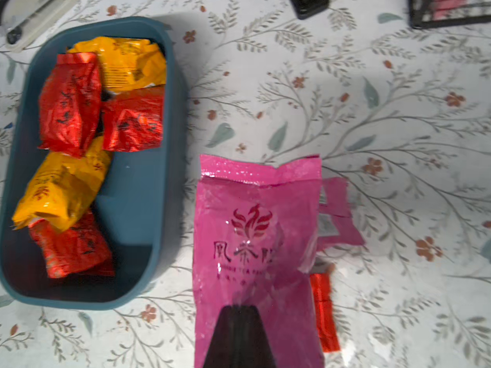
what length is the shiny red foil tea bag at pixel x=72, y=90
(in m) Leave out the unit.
0.098
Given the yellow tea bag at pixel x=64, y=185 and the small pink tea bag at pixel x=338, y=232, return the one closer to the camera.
small pink tea bag
